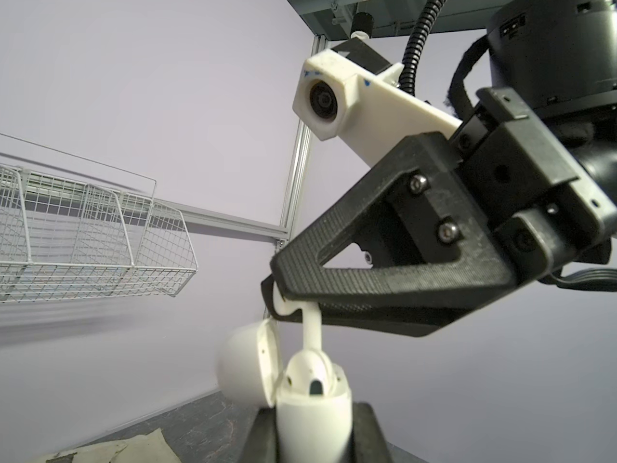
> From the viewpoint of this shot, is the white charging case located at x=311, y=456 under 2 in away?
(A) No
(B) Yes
A
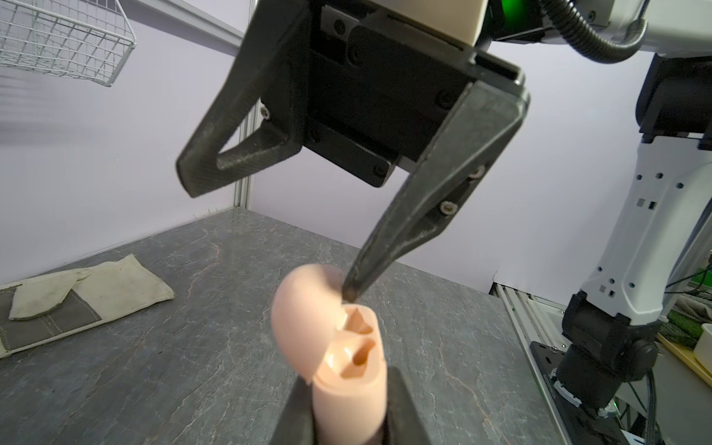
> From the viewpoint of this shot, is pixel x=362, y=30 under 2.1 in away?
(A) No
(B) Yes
A
